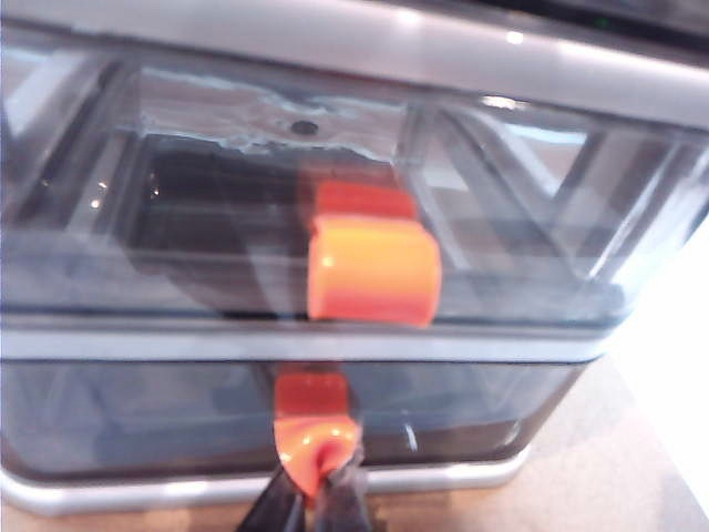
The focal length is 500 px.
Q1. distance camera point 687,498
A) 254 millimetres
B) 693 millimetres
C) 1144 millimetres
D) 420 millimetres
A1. A

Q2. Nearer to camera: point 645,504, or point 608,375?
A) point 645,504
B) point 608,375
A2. A

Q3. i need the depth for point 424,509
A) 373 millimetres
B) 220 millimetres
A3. B

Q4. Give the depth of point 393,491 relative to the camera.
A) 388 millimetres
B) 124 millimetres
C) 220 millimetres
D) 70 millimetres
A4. C

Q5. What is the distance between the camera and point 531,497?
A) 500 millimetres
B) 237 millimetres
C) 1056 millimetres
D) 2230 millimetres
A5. B

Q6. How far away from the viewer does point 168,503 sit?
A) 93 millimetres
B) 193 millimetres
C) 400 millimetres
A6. B

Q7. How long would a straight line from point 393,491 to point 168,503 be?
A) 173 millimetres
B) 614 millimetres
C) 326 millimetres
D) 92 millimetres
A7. D

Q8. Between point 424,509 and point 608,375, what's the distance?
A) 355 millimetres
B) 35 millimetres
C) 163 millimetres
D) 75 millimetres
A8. C

